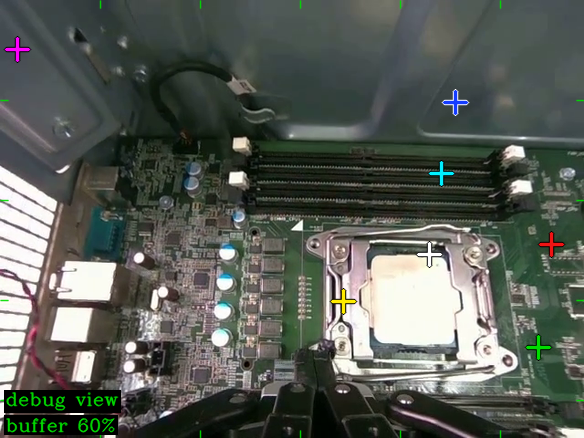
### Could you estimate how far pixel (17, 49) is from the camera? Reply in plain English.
Measured from the camera, pixel (17, 49) is 10.7 cm away.

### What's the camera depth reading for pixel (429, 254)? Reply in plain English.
Pixel (429, 254) sits 18.9 cm from the camera.

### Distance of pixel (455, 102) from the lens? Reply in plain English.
From the look of it, pixel (455, 102) is 18.1 cm from the camera.

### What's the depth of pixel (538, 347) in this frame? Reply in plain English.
In camera coordinates, pixel (538, 347) has a depth of 17.8 cm.

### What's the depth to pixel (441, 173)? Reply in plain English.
Pixel (441, 173) lies at roughly 20.5 cm from the camera.

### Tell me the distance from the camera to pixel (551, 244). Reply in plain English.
The camera sees pixel (551, 244) at a depth of 19.6 cm.

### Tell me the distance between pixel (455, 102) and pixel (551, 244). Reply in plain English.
The Euclidean distance from pixel (455, 102) to pixel (551, 244) measures 9.4 cm.

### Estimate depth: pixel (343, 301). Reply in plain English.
Along the camera's viewing axis, pixel (343, 301) is 18.0 cm out.

